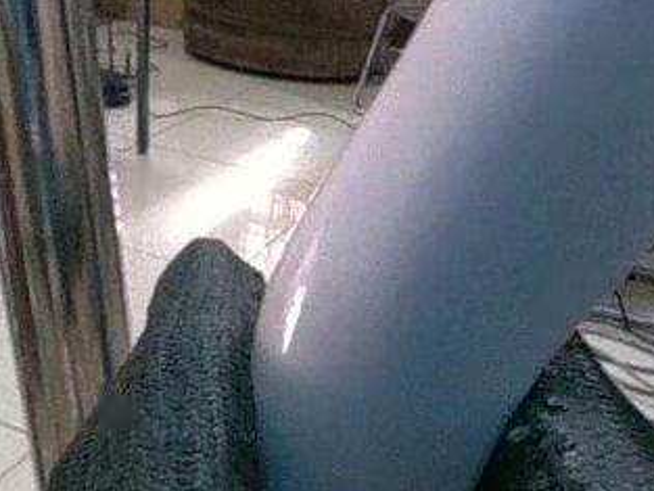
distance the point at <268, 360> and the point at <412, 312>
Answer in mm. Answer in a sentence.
The distance is about 14 mm.
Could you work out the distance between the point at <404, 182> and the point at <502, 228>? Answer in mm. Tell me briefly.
Roughly 8 mm in a straight line.
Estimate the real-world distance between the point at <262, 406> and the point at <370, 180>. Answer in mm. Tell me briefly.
Around 21 mm, point to point.
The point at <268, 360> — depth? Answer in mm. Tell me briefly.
72 mm from the camera.
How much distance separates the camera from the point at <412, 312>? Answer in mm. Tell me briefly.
Looks like 64 mm.
